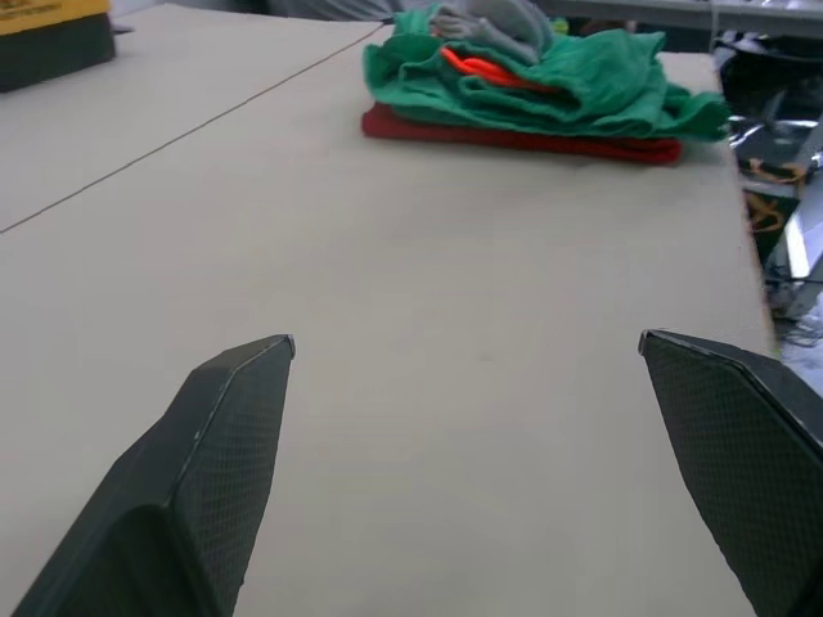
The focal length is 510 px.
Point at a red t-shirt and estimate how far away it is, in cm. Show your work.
Location: (515, 135)
Edge pixels: (362, 119), (677, 157)
Size in pixels = sqrt((677 - 362)^2 + (157 - 119)^2) = 317 px
True size: about 23.0 cm
Distance = focal length * true size / size in pixels = 510 * 23.0 / 317 = 37.0 cm
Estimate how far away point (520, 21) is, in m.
0.386
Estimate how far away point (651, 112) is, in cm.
33.8
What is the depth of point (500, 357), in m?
0.200
